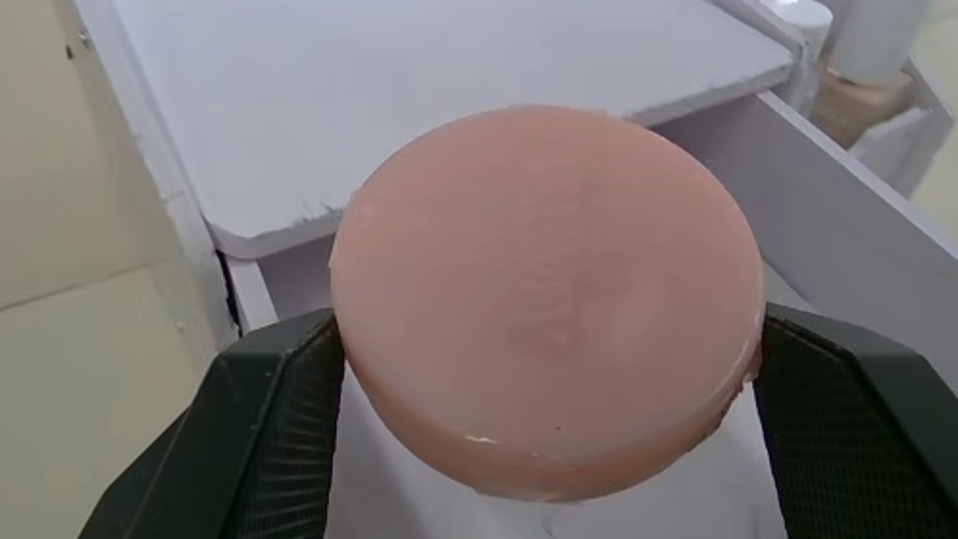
After applying np.flipud to the image, which would appear higher, the pink sponge or the bottle @ (864,79)?
=> the pink sponge
Rotate the picture so its right edge becomes the top. Is the bottle @ (864,79) now above or below the pink sponge?
=> above
Sorting objects by depth in ascending order, with depth measured from the camera, which comes first, the bottle @ (864,79) or the pink sponge?
=> the pink sponge
Which object has less sideways clearance from the picture's right border, the pink sponge or the bottle @ (864,79)?
=> the bottle
If the only one of the bottle @ (864,79) and the pink sponge left unmoved is the one nearest the lens, is the pink sponge left unmoved?
=> yes
